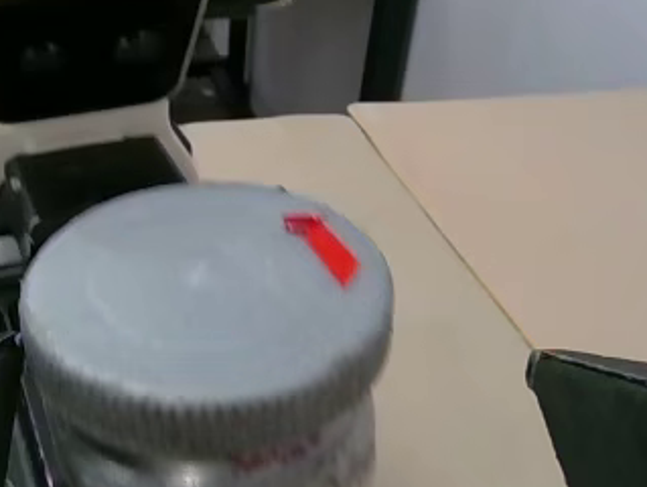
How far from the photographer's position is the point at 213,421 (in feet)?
0.268

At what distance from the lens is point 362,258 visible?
10.3cm

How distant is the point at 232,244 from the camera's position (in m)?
0.100

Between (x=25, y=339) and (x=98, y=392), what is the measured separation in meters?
0.016

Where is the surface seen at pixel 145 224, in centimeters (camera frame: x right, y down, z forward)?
(-2.3, -0.3, 10.4)

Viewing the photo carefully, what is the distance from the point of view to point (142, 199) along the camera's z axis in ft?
0.359

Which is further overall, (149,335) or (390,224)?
(390,224)

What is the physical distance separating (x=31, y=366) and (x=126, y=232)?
2.2cm

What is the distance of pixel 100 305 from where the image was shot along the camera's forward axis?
9.2cm

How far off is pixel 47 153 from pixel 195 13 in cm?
4.4

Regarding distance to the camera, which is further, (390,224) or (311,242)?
(390,224)

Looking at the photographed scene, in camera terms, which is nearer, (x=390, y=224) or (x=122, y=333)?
(x=122, y=333)

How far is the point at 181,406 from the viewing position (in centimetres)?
8.1

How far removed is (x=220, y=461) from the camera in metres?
0.085

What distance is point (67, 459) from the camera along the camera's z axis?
93 millimetres

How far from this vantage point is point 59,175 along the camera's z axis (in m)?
0.157

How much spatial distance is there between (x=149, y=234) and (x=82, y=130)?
0.071 m

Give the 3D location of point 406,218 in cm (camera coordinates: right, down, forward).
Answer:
(5.4, -1.6, 54.5)

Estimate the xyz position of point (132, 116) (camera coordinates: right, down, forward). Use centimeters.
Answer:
(-4.0, -2.7, 16.7)
